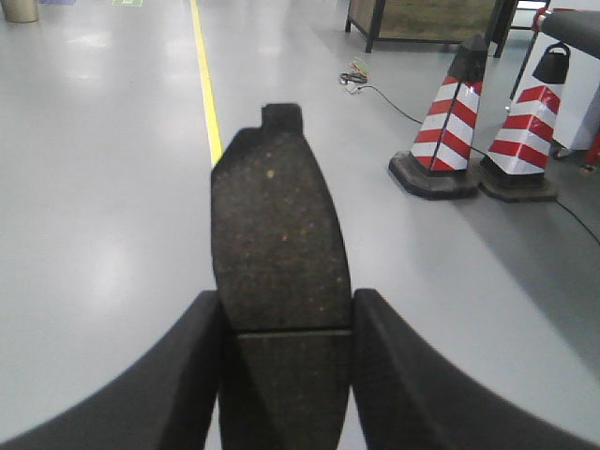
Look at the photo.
Check: the spot at (498, 413) nearer than 0.03 m to camera?
(A) No (B) Yes
A
How far is it from the spot at (67, 159) over to the spot at (498, 413)?
(A) 1.36 m (B) 2.25 m
B
So how far away from us is the spot at (486, 348) in this picture?
(A) 4.13 m (B) 1.42 m (C) 7.02 m (D) 2.42 m
B
